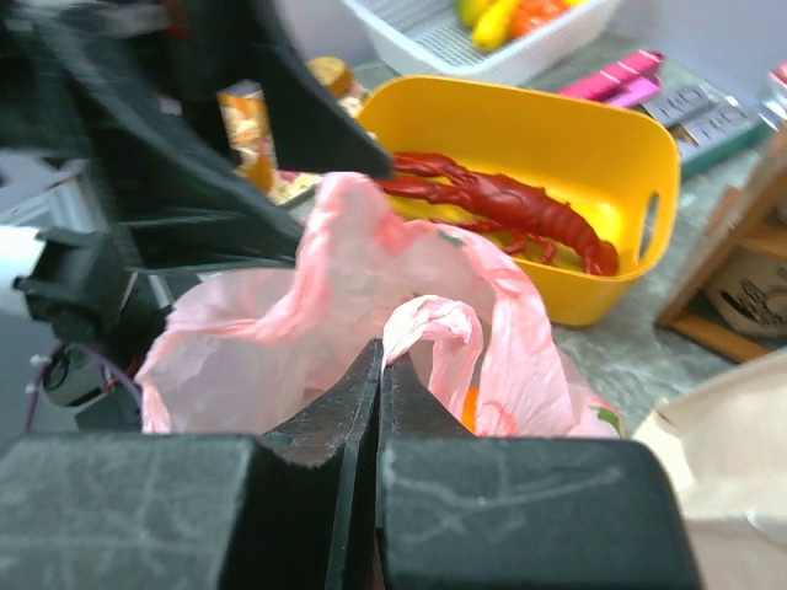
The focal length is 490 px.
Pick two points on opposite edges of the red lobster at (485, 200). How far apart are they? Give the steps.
Actual size ≈ 27.5 cm
Opposite edges: (395, 155), (618, 267)
Apparent size = √((618 − 395)² + (267 − 155)²) = 250 px
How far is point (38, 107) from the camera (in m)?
0.177
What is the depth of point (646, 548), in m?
0.029
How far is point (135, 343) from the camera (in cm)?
48.8
